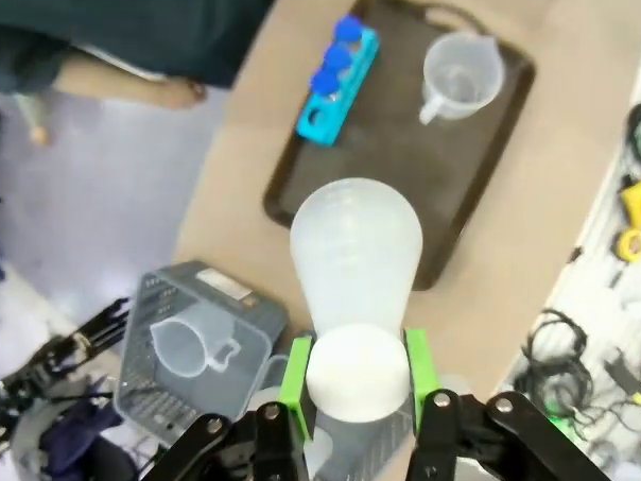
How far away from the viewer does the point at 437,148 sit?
0.53m

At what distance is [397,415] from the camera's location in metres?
0.56

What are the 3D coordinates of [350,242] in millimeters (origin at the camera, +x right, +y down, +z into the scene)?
(15, 1, 186)

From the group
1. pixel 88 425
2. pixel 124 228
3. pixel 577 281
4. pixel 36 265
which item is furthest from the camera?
pixel 36 265

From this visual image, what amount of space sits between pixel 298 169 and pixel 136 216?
4.735 feet

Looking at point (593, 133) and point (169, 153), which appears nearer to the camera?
point (593, 133)

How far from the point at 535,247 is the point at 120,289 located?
75.40 inches

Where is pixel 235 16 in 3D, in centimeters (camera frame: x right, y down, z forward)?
(-14.9, -39.1, 58.3)

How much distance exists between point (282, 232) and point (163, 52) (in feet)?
1.21

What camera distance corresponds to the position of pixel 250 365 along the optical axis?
0.65 meters

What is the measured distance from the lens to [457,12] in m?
0.46

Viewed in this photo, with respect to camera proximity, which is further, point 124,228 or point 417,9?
point 124,228

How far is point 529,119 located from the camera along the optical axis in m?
0.50

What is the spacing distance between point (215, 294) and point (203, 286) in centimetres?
2.4

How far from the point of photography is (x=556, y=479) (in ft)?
0.22

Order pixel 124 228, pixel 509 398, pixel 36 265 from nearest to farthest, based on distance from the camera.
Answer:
pixel 509 398 → pixel 124 228 → pixel 36 265

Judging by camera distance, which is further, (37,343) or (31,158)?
(37,343)

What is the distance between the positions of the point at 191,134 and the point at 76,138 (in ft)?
2.53

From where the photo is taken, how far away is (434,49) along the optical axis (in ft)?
1.35

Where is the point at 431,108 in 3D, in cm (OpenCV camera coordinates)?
(13.4, -16.1, 43.8)

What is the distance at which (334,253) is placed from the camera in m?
0.18

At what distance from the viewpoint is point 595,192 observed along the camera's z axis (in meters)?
0.49
